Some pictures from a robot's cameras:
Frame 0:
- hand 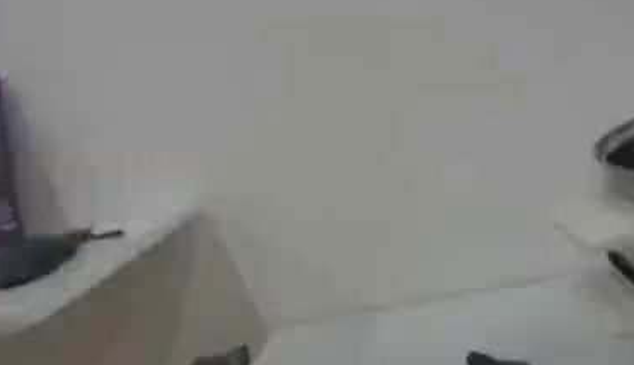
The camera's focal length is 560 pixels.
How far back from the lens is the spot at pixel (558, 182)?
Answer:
68.8 cm
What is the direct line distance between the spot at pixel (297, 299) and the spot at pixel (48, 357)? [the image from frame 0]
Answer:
44.6 cm
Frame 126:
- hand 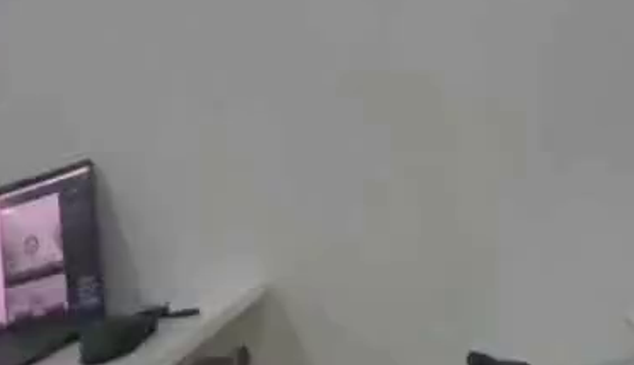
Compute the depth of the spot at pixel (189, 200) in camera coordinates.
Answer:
86.9 cm
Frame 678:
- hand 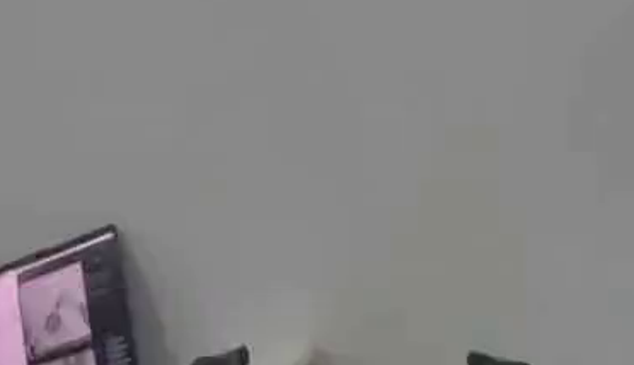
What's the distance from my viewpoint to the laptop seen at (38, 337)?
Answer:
85.8 cm
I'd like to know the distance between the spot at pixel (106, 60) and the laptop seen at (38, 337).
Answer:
43.4 cm
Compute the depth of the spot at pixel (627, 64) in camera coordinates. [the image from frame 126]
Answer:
64.8 cm
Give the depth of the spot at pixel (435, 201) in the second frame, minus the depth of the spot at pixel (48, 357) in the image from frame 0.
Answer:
-17.5 cm
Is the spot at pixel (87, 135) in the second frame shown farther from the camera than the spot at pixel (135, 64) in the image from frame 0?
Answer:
yes
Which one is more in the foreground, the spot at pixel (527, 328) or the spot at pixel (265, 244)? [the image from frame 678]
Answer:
the spot at pixel (527, 328)
